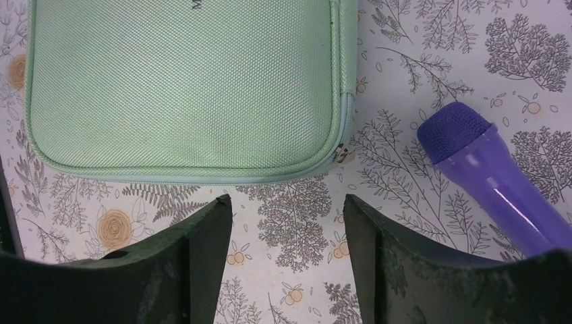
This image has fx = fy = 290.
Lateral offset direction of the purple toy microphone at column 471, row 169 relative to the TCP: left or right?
right
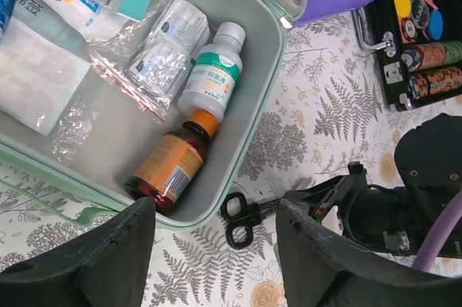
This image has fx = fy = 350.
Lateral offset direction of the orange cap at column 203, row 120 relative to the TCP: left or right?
left
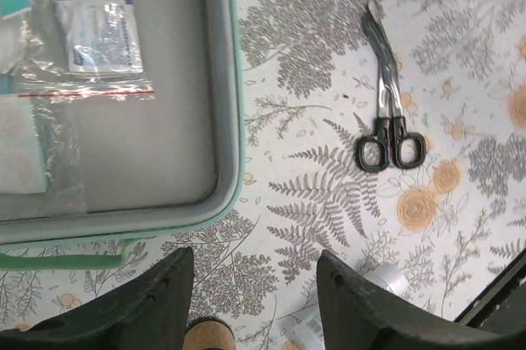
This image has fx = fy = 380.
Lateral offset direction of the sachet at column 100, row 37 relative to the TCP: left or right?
left
